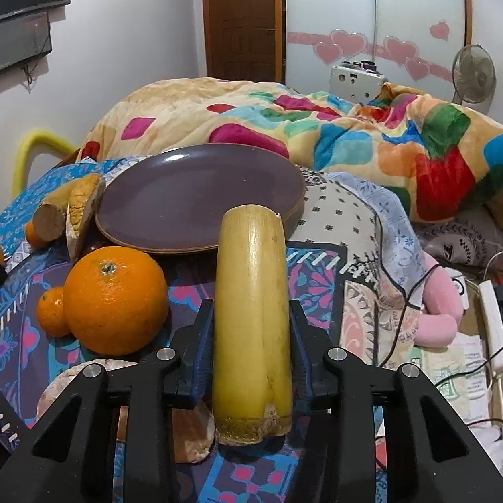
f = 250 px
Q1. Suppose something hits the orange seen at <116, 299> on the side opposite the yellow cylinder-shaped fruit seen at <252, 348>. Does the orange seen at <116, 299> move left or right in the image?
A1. Right

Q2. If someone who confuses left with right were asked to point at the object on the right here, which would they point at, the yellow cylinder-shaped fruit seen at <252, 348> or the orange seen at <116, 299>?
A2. The orange

